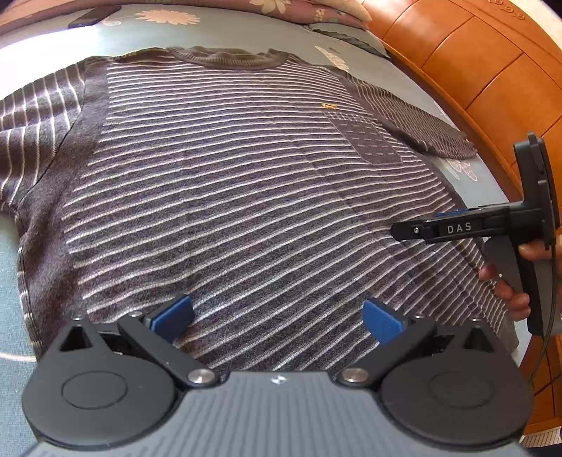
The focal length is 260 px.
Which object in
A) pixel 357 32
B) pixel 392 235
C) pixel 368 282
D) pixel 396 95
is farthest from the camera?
pixel 357 32

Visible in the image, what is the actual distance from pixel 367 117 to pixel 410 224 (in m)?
0.229

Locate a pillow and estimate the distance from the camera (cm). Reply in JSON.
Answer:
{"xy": [351, 35], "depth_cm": 73.9}

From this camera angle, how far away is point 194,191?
0.188 meters

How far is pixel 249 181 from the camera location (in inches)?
8.36

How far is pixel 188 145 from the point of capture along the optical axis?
0.208m

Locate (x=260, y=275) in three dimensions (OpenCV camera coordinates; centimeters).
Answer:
(-1.3, 2.5, 17.2)

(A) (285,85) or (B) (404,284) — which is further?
(A) (285,85)

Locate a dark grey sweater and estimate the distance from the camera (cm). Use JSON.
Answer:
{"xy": [225, 197], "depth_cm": 19.6}

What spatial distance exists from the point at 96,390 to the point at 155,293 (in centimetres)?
9.7

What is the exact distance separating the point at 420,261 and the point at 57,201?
1.065 ft

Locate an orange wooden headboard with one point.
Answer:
[491,70]

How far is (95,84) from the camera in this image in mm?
194

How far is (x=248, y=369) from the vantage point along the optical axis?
136 mm

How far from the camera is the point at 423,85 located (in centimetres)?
77.3

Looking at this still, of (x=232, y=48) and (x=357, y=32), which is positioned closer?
(x=232, y=48)

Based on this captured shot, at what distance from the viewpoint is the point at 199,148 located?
21.1 centimetres

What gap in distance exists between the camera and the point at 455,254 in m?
0.279

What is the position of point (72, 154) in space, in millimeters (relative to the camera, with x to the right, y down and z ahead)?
(-163, -66, 151)

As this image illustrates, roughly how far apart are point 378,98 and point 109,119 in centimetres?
47.8
